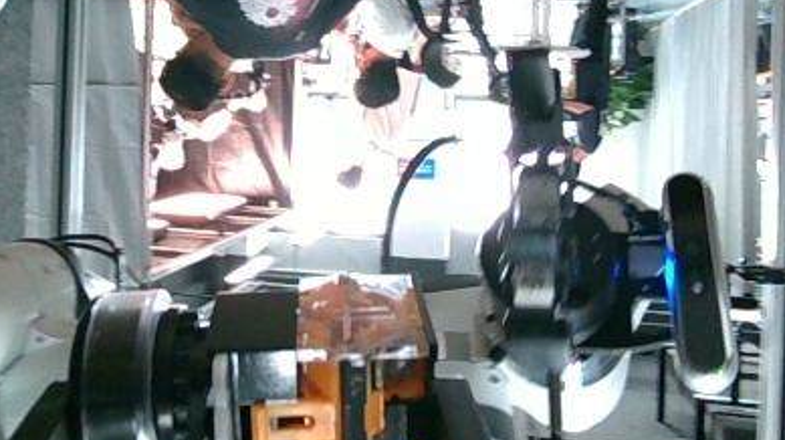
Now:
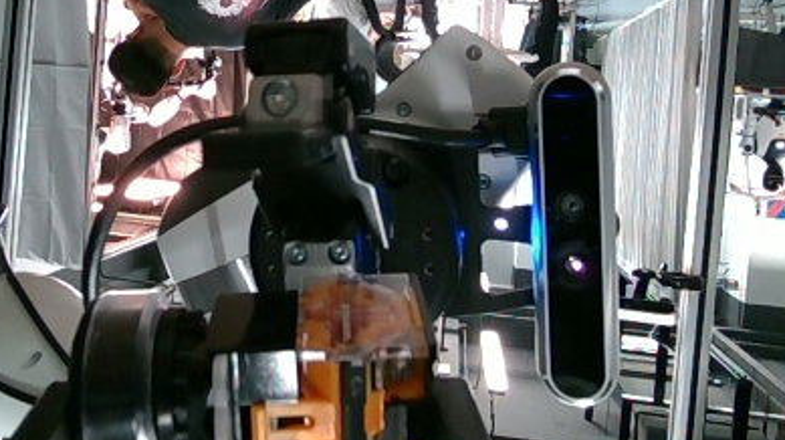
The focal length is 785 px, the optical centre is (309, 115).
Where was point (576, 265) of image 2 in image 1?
moved
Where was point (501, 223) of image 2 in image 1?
moved
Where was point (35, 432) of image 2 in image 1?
on the gripper
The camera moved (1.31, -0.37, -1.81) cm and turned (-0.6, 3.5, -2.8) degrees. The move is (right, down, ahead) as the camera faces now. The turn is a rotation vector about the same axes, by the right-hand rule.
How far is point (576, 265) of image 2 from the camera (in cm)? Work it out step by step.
Match in image 1: it moved, so can't triangulate
Depth ~ 25.6 cm
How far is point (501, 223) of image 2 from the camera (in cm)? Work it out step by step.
Match in image 1: it moved, so can't triangulate
Depth ~ 28.0 cm
